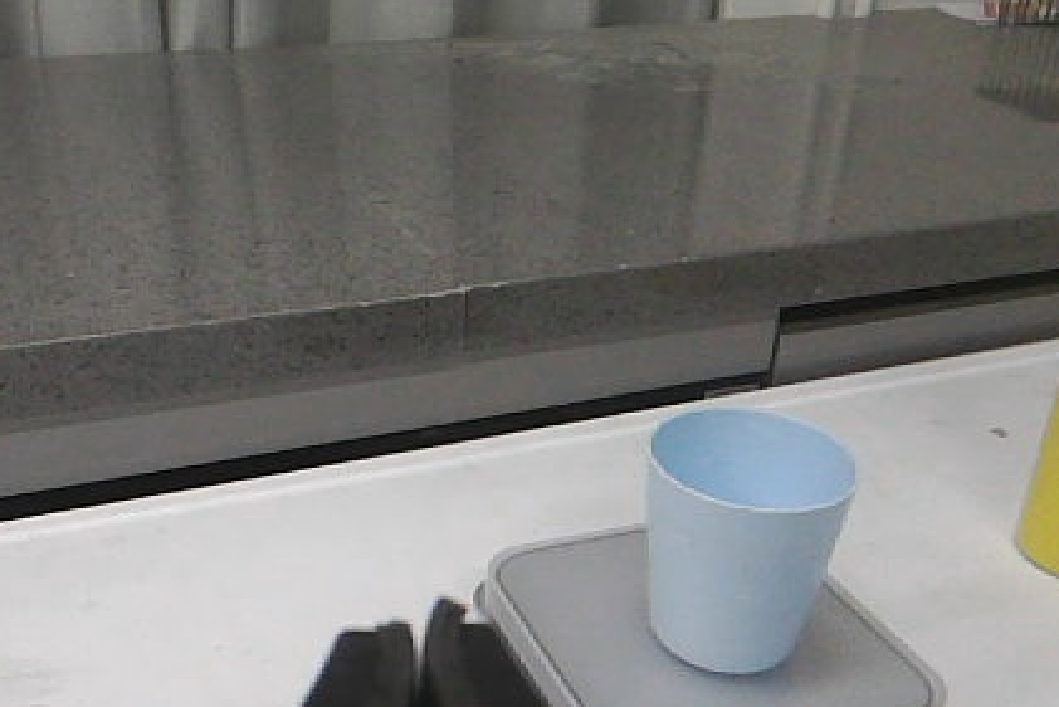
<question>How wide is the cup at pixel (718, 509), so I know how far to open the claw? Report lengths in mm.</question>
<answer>66 millimetres, roughly.</answer>
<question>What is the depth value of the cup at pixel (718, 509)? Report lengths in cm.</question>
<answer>43.0 centimetres.</answer>
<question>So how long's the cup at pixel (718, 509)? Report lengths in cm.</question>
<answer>Somewhere around 10.2 centimetres.</answer>
